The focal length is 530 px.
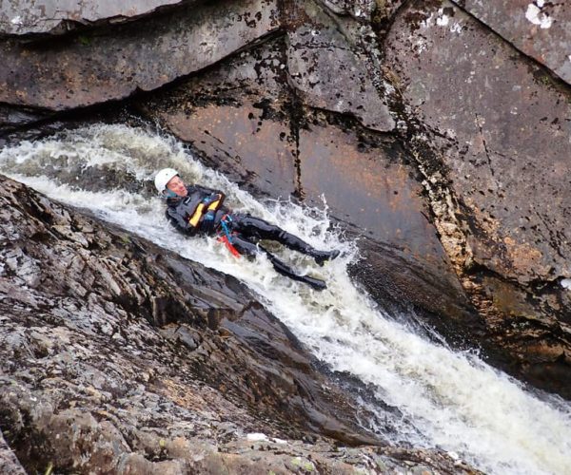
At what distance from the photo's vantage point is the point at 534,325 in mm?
6609

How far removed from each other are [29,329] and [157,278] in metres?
1.95

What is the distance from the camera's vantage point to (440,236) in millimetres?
6887

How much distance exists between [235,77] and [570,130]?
438 cm

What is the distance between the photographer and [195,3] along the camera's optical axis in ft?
23.6

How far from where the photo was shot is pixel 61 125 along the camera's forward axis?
26.9ft

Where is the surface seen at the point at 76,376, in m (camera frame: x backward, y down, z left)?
(-3.77, 0.99, 1.48)

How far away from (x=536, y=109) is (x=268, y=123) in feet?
11.3

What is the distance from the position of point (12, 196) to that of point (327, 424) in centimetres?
404

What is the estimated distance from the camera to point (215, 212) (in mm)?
7199

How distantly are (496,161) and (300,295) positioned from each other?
9.65 feet

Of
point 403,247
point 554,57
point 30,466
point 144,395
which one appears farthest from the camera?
point 403,247

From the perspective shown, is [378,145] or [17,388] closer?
[17,388]

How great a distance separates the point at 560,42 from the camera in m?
5.96

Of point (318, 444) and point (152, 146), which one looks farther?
point (152, 146)

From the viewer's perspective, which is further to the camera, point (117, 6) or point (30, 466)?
point (117, 6)

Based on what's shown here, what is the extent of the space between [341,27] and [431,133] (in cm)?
183

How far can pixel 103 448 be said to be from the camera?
3254mm

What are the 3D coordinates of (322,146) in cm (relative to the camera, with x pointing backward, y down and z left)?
(-739, -126, -51)

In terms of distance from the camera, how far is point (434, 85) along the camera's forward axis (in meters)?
6.68

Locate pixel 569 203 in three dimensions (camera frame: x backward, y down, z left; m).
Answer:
(-6.18, -0.39, -3.30)

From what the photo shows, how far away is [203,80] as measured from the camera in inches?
304

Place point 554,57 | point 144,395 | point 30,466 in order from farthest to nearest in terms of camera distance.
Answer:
point 554,57 → point 144,395 → point 30,466
